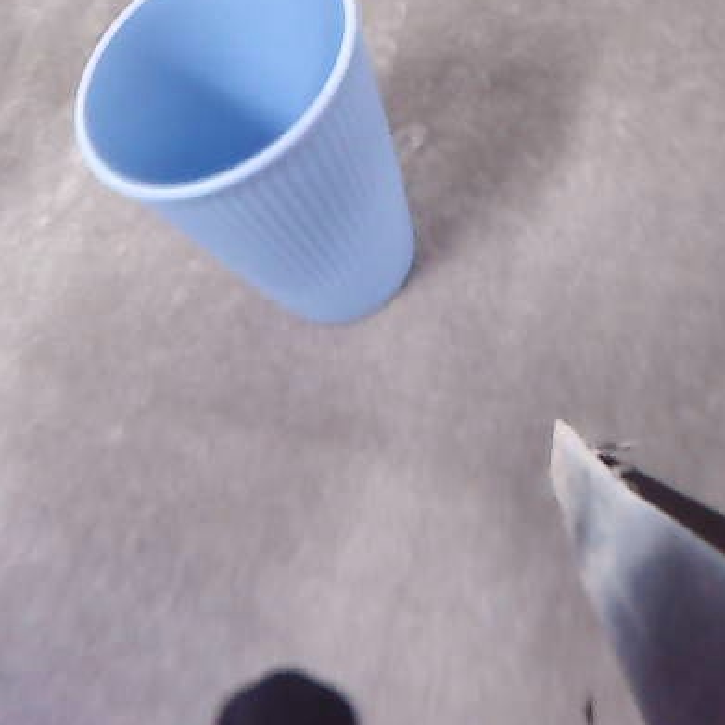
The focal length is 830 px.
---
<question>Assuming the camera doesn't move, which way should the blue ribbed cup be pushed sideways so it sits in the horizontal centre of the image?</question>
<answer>Right.</answer>
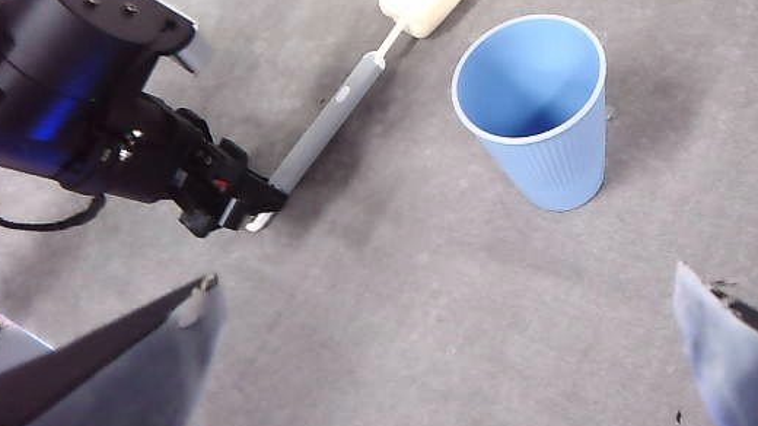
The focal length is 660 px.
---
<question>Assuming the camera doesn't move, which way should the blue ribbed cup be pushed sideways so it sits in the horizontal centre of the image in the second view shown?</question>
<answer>Left.</answer>
